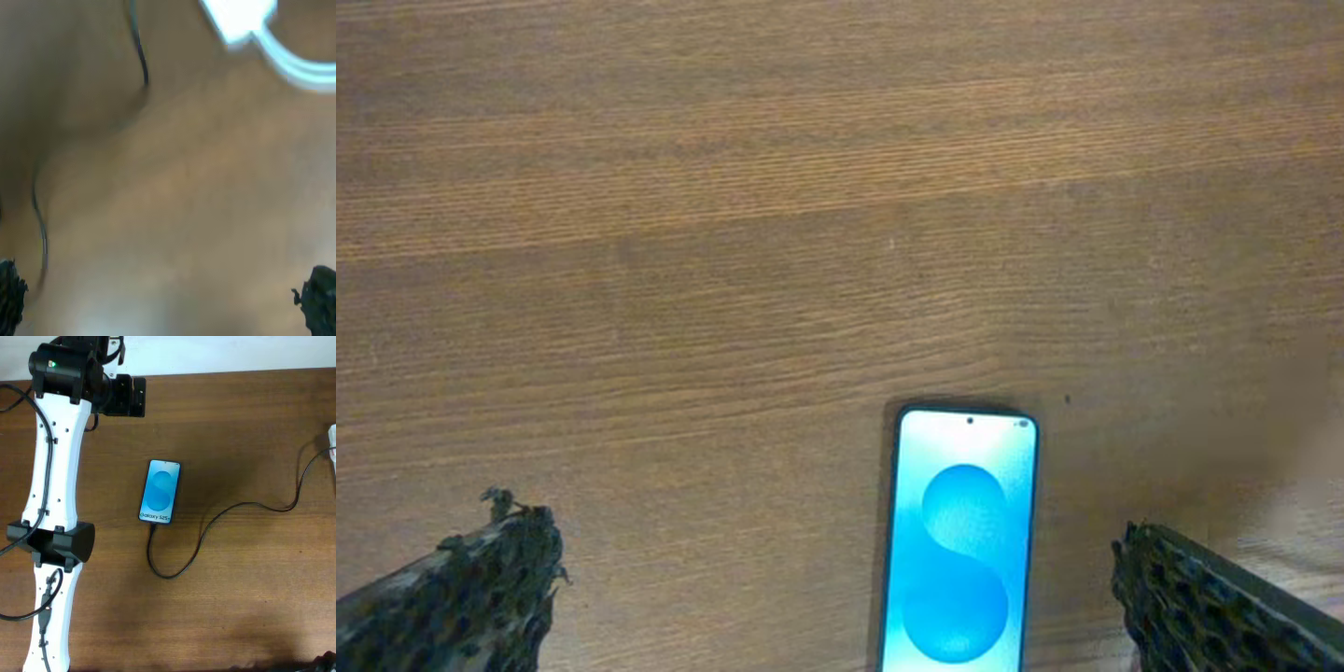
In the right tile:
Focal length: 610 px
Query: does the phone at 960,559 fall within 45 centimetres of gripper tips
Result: Yes
